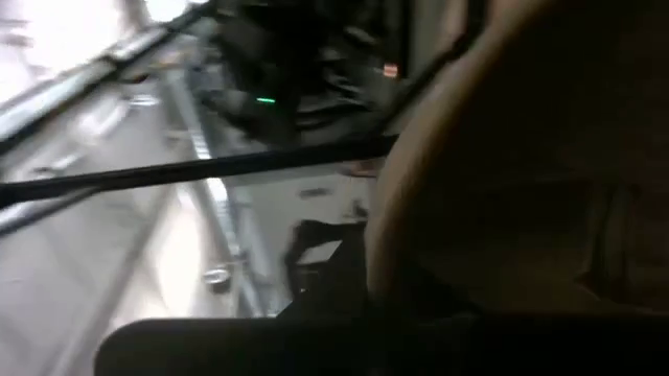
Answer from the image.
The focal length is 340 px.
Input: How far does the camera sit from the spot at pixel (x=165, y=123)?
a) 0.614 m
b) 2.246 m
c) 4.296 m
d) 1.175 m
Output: c
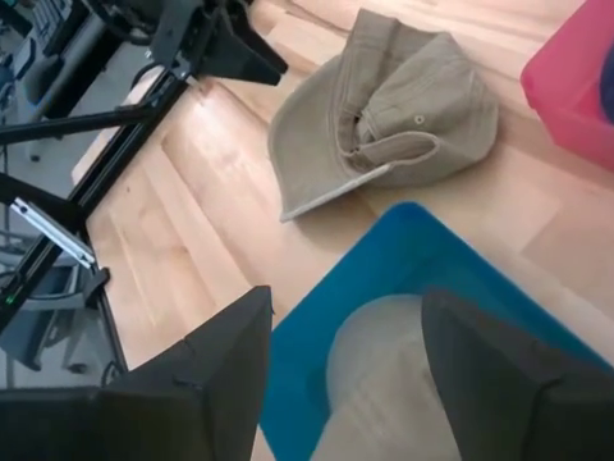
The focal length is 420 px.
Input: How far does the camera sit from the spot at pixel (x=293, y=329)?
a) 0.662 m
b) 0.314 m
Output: b
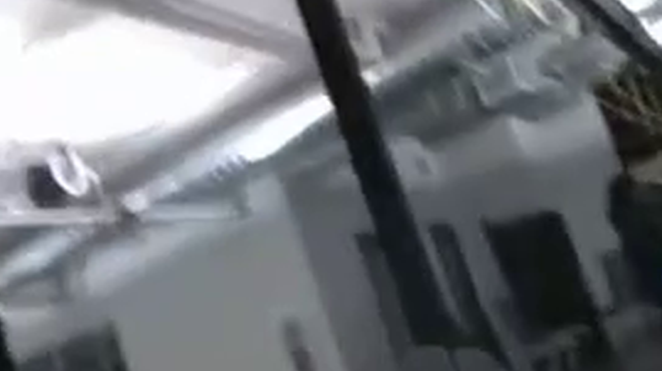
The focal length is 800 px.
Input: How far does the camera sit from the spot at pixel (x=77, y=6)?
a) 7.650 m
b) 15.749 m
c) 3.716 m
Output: c
